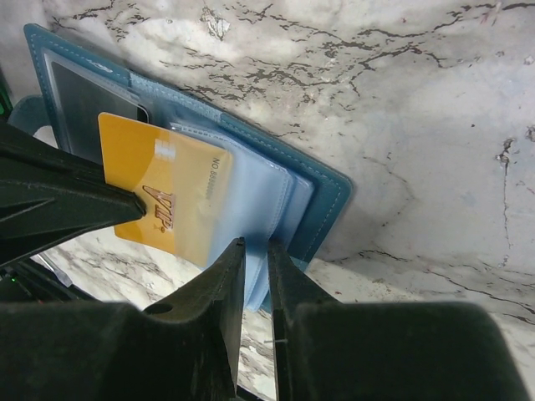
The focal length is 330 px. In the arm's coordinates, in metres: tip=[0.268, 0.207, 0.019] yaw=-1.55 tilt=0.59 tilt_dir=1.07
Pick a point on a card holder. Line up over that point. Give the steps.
Card holder: at (164, 104)
Spot straight below the gripper: (257, 245)
Error right in the image ≈ -0.044 m
Error up in the image ≈ 0.059 m
Image right, in the arm's axes = (cos(yaw), sin(yaw)) = (cos(-1.55), sin(-1.55)) = (0.021, -1.000)
Image up, in the arm's axes = (-sin(yaw), cos(yaw)) = (1.000, 0.021)
Move = error right * image right + error up * image up = -0.044 * (0.021, -1.000) + 0.059 * (1.000, 0.021) = (0.058, 0.045) m
Goal = tip + move = (0.268, 0.207) + (0.058, 0.045) = (0.326, 0.252) m
Length of the move = sqrt(0.058^2 + 0.045^2) = 0.073 m
Lined up already (within 0.02 m)? 0.073 >= 0.02, so no
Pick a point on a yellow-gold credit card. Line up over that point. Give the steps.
Yellow-gold credit card: at (179, 173)
Spot straight below the gripper: (257, 245)
Error right in the image ≈ -0.034 m
Error up in the image ≈ 0.032 m
Image right, in the arm's axes = (cos(yaw), sin(yaw)) = (cos(-1.55), sin(-1.55)) = (0.021, -1.000)
Image up, in the arm's axes = (-sin(yaw), cos(yaw)) = (1.000, 0.021)
Move = error right * image right + error up * image up = -0.034 * (0.021, -1.000) + 0.032 * (1.000, 0.021) = (0.031, 0.035) m
Goal = tip + move = (0.268, 0.207) + (0.031, 0.035) = (0.299, 0.242) m
Length of the move = sqrt(0.031^2 + 0.035^2) = 0.047 m
Lined up already (within 0.02 m)? 0.047 >= 0.02, so no
